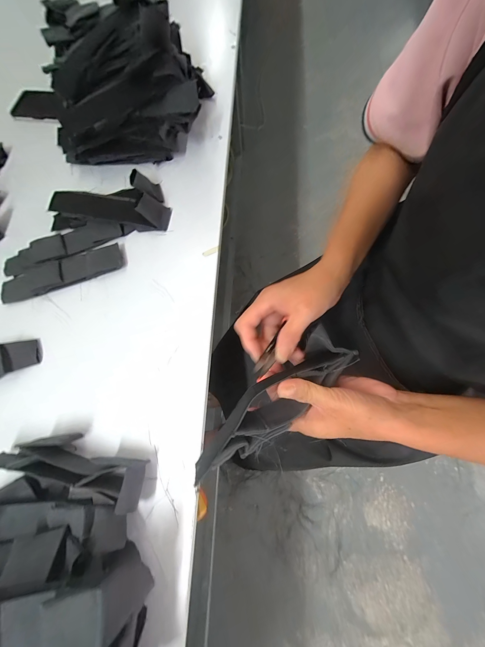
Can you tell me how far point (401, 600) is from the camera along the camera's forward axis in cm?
85.7

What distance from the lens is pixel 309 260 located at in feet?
4.004

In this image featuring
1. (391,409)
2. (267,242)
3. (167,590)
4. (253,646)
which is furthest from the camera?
(267,242)

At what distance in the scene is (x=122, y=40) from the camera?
14.25 inches

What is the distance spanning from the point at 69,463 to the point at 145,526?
0.118 metres

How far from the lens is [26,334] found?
0.386 m

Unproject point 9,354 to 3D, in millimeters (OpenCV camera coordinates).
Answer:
(-342, 45, 362)

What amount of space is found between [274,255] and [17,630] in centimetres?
121.1

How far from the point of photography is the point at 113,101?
396mm

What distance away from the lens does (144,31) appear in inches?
13.41

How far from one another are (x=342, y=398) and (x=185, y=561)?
272 mm

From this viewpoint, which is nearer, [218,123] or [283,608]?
[218,123]

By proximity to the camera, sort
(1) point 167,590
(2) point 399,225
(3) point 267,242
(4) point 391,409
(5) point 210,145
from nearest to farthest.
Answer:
1. (4) point 391,409
2. (2) point 399,225
3. (1) point 167,590
4. (5) point 210,145
5. (3) point 267,242

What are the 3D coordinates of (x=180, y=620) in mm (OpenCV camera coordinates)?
(-69, 326, 272)

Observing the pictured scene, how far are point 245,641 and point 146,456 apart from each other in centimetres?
107.1

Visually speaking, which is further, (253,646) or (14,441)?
(253,646)

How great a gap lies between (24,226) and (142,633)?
63.3 centimetres

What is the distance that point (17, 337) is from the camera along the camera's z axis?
0.381 metres

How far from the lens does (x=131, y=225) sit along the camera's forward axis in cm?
41.6

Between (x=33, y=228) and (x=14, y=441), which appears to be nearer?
(x=14, y=441)

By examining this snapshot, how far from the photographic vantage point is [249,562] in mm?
902

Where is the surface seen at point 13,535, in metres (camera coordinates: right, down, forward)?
(-0.254, 0.236, 0.275)

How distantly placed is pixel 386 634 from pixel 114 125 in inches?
64.40
